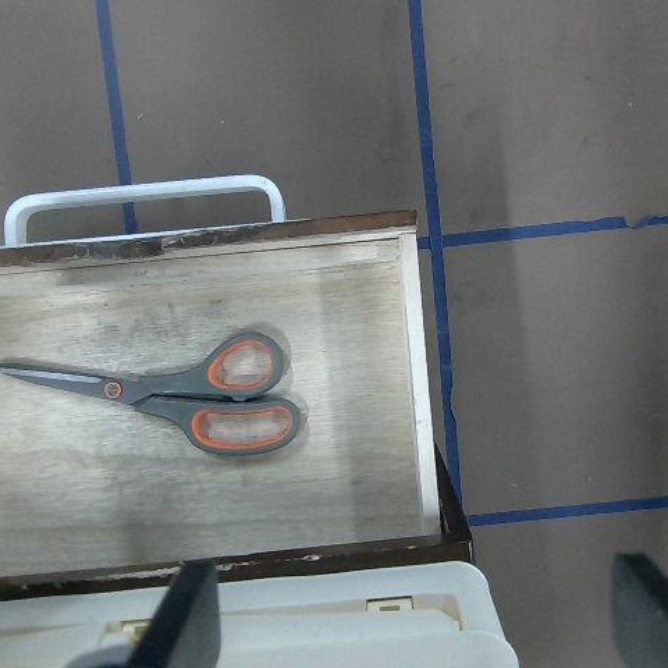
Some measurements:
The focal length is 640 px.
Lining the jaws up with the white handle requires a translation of 21.6 centimetres left and 11.5 centimetres up.
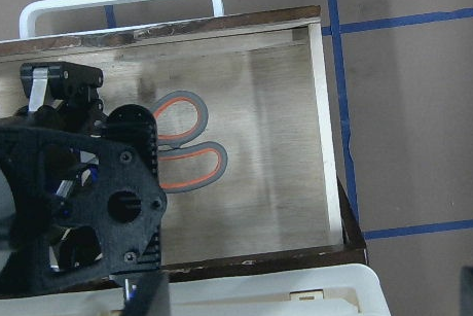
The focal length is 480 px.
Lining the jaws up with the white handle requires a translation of 21.0 centimetres left and 11.5 centimetres up.
